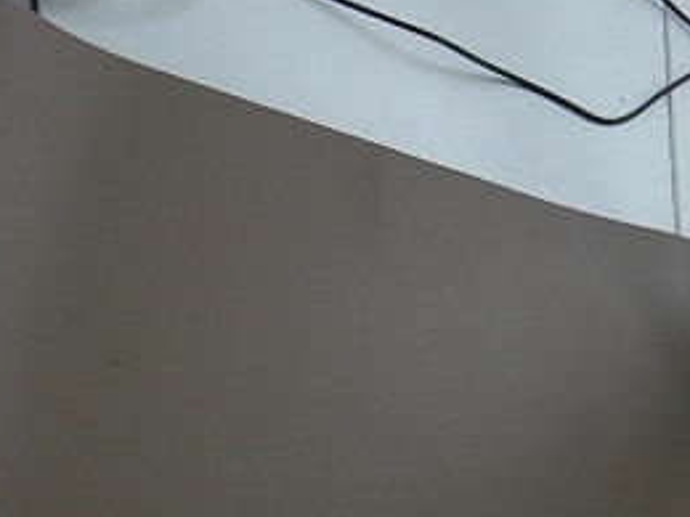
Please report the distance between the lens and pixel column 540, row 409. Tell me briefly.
Looks like 16.8 inches.
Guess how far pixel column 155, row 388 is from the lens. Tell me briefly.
Estimated at 14.9 inches.
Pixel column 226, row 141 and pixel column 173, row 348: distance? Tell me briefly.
Around 3.3 inches, point to point.
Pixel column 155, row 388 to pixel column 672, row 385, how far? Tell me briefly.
Best guess: 7.7 inches.
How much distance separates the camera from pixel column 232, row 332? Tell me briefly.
Close to 15.7 inches.
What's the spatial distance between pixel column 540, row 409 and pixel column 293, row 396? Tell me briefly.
Around 3.6 inches.
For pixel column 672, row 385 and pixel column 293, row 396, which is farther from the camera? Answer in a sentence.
That's pixel column 672, row 385.
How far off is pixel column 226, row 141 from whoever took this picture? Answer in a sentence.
That's 17.2 inches.
